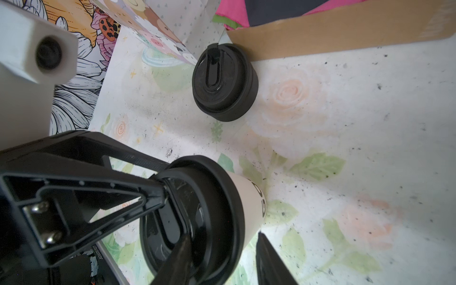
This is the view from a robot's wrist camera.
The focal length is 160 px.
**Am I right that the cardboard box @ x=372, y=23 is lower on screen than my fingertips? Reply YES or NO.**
NO

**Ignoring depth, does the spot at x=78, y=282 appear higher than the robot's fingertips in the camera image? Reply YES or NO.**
NO

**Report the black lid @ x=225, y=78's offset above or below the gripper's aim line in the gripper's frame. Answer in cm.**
up by 7.3 centimetres

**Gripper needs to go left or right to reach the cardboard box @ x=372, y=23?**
right

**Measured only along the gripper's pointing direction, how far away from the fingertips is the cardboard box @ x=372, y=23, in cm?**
around 11.1 centimetres

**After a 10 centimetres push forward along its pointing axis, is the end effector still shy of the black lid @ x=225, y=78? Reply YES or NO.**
YES

